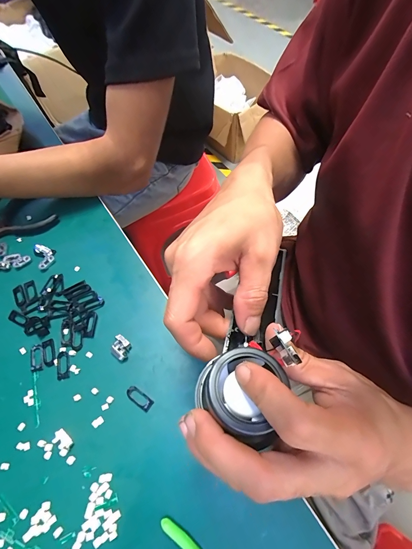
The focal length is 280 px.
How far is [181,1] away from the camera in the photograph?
0.315 metres

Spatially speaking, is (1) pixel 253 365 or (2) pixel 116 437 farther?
(2) pixel 116 437

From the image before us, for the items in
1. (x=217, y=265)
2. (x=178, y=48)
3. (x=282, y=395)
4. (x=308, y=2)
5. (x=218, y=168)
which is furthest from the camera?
(x=308, y=2)

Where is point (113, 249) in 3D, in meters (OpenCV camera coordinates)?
(-0.119, -0.033, 0.359)

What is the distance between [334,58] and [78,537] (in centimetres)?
43.9

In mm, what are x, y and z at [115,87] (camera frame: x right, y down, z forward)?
(-108, -224, 334)

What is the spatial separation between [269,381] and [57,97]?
0.889 metres

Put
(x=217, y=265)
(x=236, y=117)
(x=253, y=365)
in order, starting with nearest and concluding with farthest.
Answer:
(x=253, y=365)
(x=217, y=265)
(x=236, y=117)

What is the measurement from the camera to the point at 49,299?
326 mm

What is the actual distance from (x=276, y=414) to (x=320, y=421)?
21 millimetres

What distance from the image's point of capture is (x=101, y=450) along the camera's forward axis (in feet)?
0.835

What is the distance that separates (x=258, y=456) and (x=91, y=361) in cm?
20.8

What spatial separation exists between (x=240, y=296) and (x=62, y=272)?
246mm

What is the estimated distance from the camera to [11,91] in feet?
2.009

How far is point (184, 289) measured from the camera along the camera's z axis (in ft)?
0.602

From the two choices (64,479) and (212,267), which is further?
(64,479)

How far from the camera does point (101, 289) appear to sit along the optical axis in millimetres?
327

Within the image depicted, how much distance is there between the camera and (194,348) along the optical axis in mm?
193

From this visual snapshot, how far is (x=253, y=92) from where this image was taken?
144.6 centimetres

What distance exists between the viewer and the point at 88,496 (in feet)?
0.777

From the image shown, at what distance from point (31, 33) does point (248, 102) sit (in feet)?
3.038

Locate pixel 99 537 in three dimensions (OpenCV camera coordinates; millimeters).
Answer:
(-85, 211, 224)

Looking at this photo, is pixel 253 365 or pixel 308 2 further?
pixel 308 2
